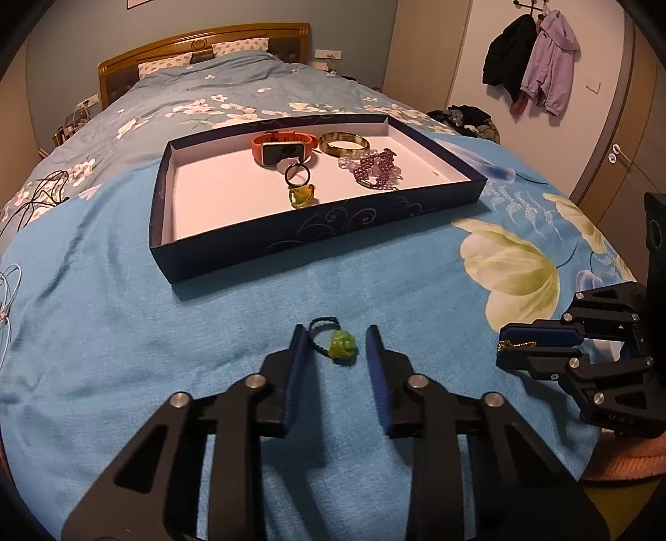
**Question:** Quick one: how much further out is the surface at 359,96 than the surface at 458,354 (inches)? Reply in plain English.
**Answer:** The surface at 359,96 is farther by 29.6 inches.

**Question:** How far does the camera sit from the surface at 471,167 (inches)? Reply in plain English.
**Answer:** The camera is 9.4 inches from the surface at 471,167.

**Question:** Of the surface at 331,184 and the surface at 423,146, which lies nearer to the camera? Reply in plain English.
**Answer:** Closer: the surface at 331,184

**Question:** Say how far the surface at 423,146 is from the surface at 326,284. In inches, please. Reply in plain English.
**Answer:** The distance is about 9.6 inches.

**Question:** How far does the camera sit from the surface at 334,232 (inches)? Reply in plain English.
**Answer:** 7.0 inches.

